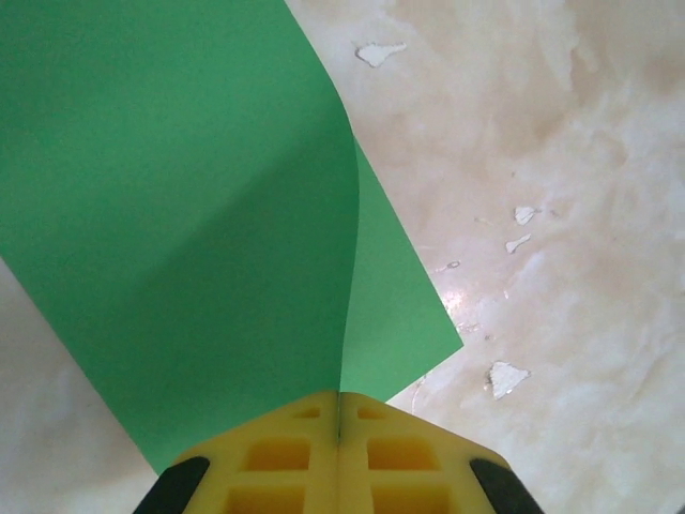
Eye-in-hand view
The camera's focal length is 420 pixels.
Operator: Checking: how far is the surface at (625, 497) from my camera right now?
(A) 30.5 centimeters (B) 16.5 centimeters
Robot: (B)
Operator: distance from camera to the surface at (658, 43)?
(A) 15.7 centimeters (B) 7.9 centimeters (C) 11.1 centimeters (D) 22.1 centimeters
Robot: (A)
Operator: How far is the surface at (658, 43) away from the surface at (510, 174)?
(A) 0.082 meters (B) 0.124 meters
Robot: (A)
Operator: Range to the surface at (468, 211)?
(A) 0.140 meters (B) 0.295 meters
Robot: (A)
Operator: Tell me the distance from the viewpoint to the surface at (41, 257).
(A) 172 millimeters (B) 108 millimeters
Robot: (B)
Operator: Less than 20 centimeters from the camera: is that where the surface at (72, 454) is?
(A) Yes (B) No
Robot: (A)
